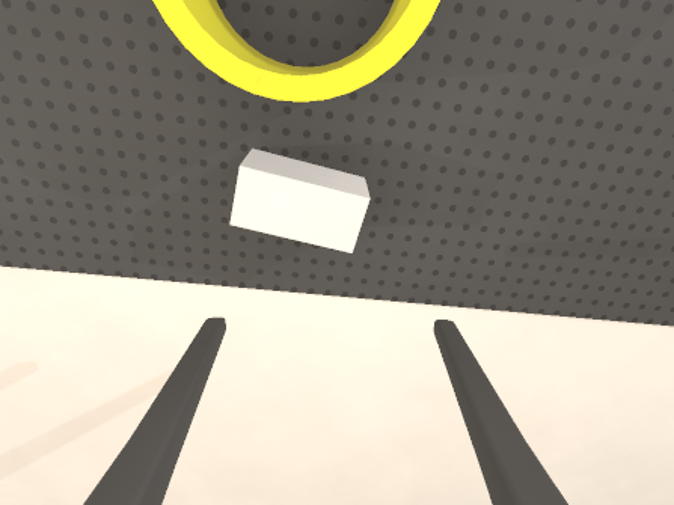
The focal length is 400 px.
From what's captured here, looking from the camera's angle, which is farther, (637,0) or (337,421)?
(337,421)

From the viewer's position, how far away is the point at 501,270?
217 mm

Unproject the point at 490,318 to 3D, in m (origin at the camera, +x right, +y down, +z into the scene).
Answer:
(0.090, 0.038, 0.234)

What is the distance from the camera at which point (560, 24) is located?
162mm

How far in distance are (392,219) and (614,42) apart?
0.118 m

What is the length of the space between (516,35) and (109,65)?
0.560ft

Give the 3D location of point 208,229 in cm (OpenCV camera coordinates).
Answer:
(-6.5, -1.2, 20.3)

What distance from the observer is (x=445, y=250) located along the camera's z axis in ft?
0.692

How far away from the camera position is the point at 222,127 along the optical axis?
0.588ft

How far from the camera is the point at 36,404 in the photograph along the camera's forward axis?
0.857 ft

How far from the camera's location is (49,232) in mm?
203

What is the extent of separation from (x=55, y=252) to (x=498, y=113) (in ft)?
0.754

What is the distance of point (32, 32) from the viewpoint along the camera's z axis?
0.526 ft

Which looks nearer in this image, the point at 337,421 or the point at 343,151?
the point at 343,151

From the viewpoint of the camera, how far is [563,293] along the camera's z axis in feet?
0.737

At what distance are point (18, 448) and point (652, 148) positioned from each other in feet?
1.388
